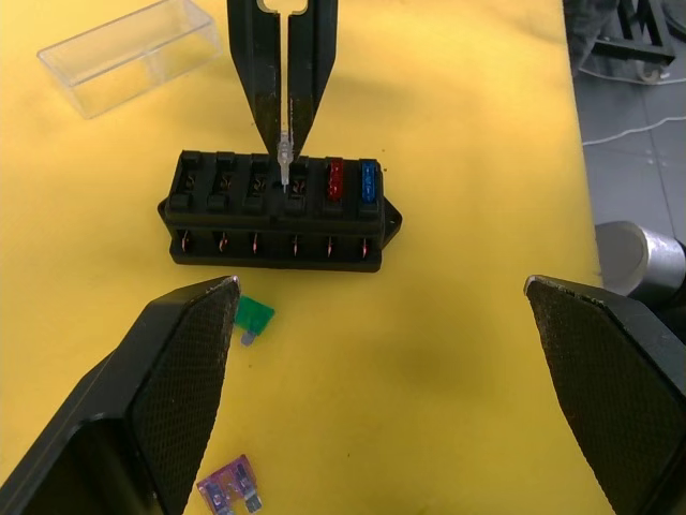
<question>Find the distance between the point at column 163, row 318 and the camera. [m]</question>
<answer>about 0.071 meters</answer>
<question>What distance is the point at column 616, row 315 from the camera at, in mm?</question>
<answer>about 72 millimeters</answer>
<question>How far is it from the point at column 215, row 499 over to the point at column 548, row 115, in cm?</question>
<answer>about 25.9 centimeters</answer>
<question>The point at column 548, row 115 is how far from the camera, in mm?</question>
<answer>about 250 millimeters</answer>
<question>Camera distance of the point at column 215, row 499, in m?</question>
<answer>about 0.143 meters</answer>
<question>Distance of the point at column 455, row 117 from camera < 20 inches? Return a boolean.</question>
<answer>true</answer>
